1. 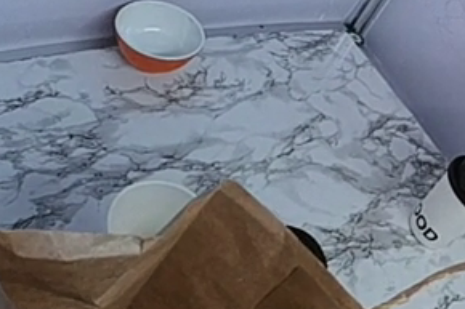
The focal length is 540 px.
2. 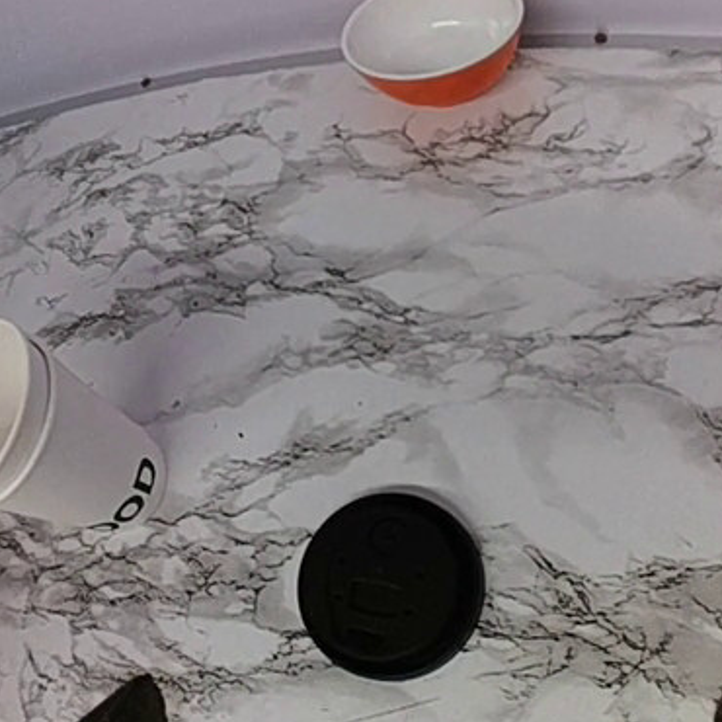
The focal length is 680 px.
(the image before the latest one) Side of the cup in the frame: right.
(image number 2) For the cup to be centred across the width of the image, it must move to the right.
